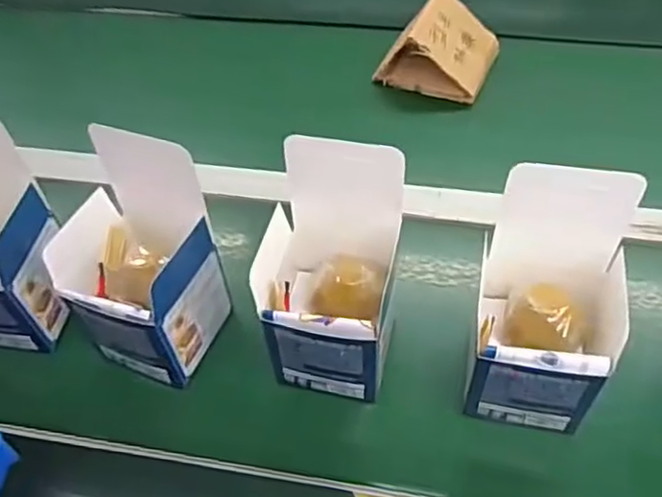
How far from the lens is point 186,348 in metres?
0.490

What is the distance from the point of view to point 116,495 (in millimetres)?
517

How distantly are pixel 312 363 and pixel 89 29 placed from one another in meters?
0.808

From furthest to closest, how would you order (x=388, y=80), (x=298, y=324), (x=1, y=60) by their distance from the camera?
(x=1, y=60)
(x=388, y=80)
(x=298, y=324)

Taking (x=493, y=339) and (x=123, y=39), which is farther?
(x=123, y=39)

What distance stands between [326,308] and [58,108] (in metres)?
0.821

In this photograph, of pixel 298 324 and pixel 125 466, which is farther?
pixel 125 466

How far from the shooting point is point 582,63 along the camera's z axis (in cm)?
81.1

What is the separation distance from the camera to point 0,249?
45.7 cm

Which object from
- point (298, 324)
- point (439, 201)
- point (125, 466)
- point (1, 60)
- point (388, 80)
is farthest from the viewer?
point (1, 60)

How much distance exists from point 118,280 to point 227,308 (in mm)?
90

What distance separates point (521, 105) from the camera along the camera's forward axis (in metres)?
0.856

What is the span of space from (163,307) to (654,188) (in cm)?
67.7

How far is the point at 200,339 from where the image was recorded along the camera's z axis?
50.3 centimetres

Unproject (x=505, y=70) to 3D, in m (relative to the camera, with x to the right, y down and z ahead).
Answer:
(0.228, -0.233, 0.845)

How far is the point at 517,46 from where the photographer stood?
82.7cm

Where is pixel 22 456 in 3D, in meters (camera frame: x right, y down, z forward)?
(-0.221, 0.149, 0.461)

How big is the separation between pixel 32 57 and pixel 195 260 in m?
0.751

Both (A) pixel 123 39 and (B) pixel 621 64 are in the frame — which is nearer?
(B) pixel 621 64

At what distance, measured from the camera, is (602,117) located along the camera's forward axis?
32.57 inches

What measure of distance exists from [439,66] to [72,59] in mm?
669

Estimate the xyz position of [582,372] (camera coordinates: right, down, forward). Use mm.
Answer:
(156, 77, 400)

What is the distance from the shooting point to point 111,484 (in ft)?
1.692
